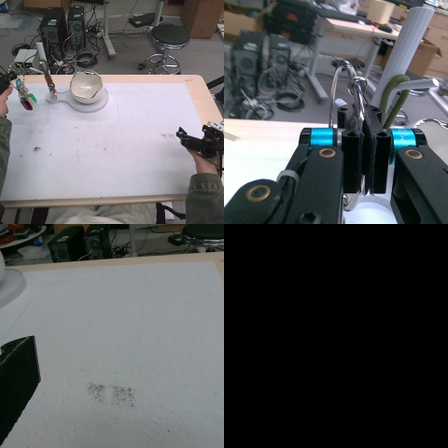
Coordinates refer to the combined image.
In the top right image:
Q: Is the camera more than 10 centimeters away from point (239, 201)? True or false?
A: false
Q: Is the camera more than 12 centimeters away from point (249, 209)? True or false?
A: false
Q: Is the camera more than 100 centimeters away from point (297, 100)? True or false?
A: true
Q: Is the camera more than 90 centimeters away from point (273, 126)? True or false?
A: false
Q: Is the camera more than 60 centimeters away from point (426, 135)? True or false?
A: false
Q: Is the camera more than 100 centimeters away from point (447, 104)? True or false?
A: true
